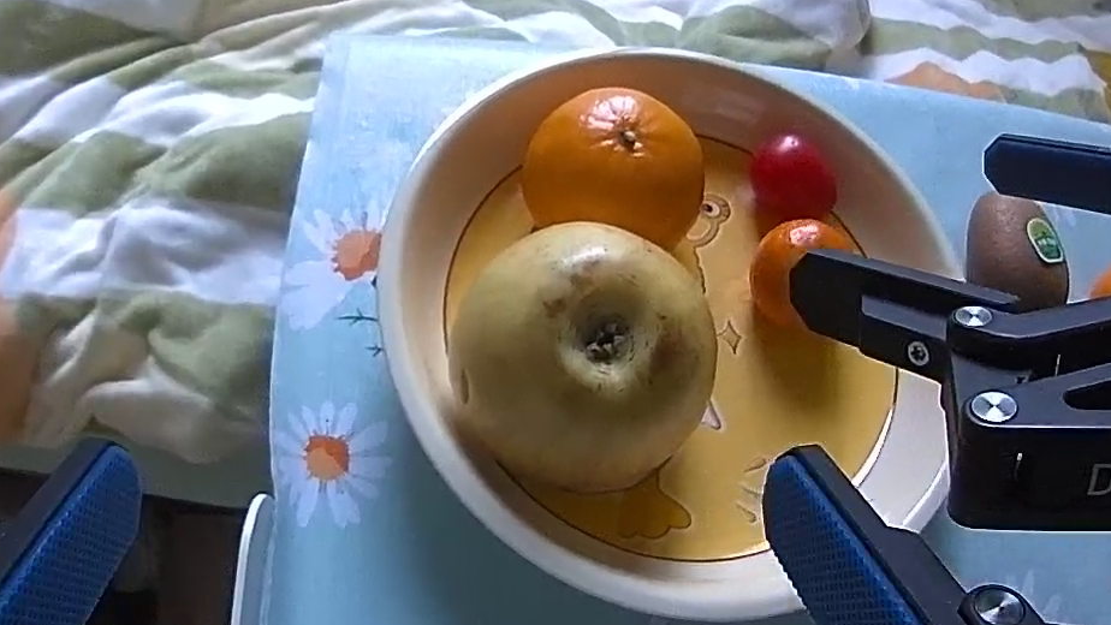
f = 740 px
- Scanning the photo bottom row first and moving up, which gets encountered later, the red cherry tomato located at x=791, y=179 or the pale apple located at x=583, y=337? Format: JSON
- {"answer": "the red cherry tomato"}
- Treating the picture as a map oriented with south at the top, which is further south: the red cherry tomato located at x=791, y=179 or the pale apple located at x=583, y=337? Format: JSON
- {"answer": "the red cherry tomato"}
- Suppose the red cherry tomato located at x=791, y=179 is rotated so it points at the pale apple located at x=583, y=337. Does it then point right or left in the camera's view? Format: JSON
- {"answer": "left"}
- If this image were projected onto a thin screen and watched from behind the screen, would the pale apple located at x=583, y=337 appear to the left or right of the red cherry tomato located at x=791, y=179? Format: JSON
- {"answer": "right"}
